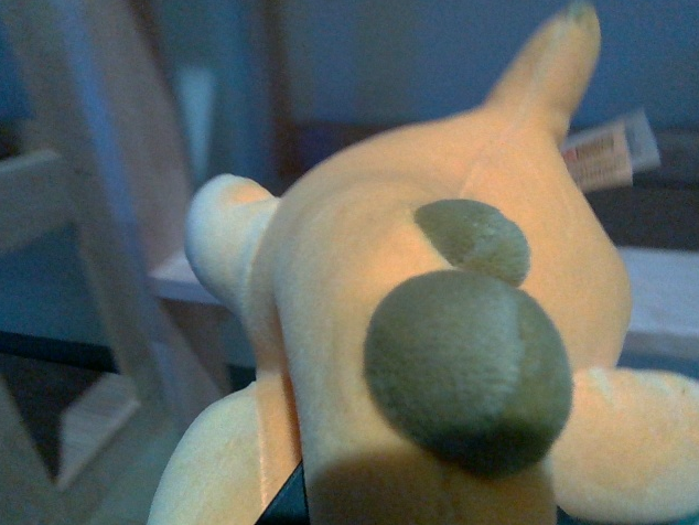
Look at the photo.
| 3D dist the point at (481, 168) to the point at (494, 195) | 1 cm |
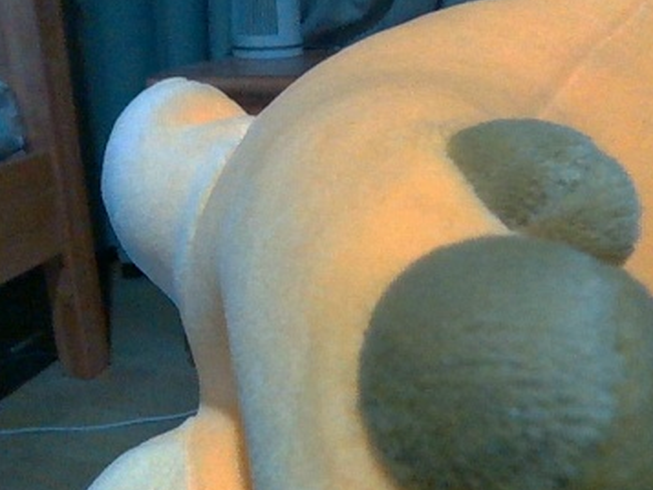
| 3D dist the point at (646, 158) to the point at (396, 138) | 6 cm |
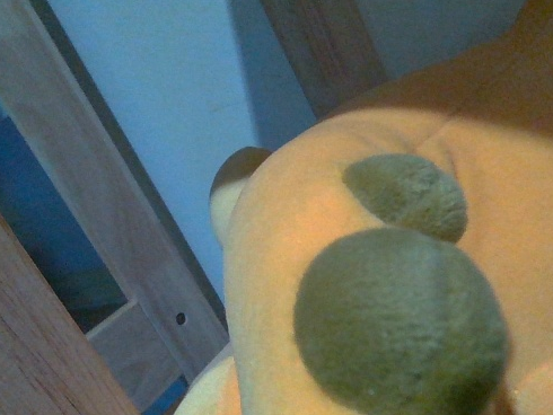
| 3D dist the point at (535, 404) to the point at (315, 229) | 6 cm |
